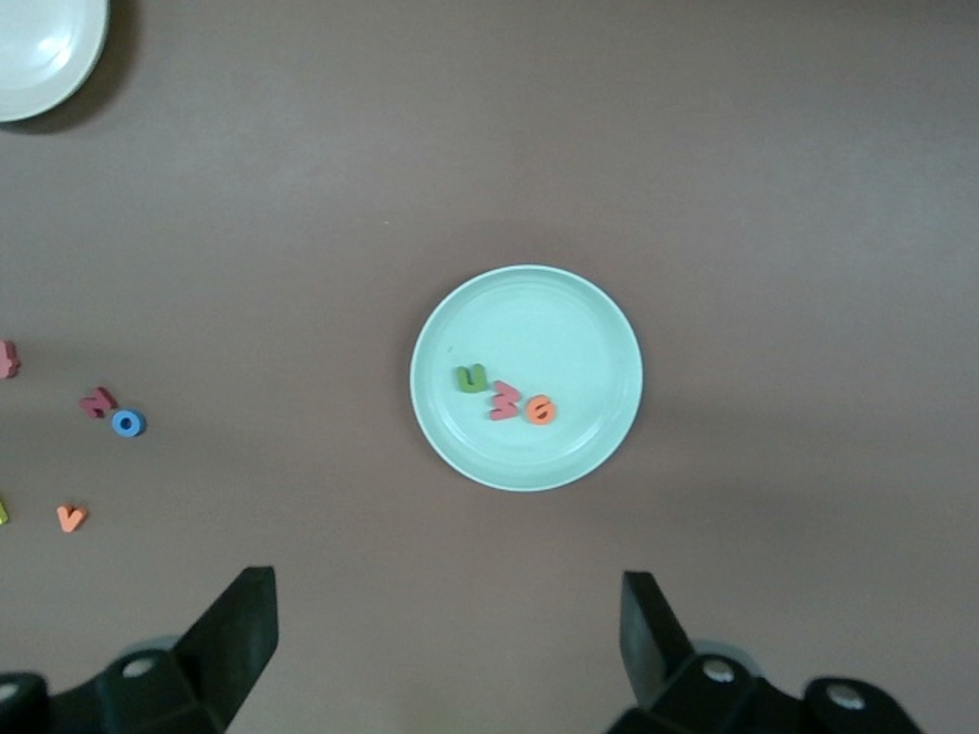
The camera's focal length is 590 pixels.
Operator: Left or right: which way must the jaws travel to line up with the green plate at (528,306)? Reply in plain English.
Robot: Horizontally, the green plate at (528,306) is offset from the gripper to the right.
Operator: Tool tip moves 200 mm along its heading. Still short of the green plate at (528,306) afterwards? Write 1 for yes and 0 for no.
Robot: 1
